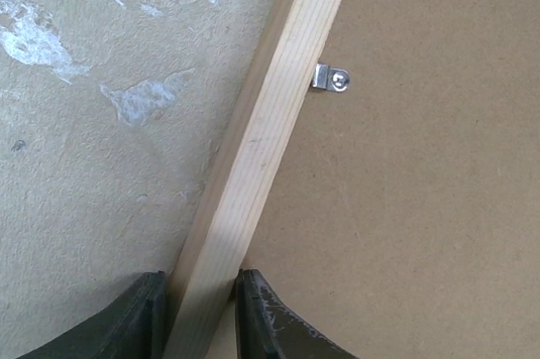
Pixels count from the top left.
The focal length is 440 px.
Tool tip moves 0.033 meters along its heading. Still short of the small metal clip afterwards?
Options: Yes | No
Yes
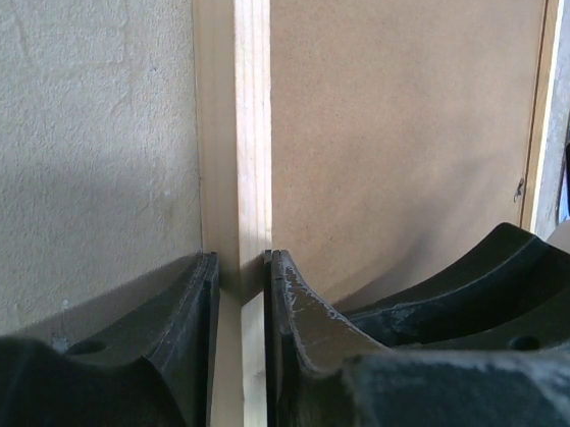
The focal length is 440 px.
Tool tip moves 0.06 meters along its heading. Still short of the brown backing near (408, 14) afterwards?
Options: No | Yes
Yes
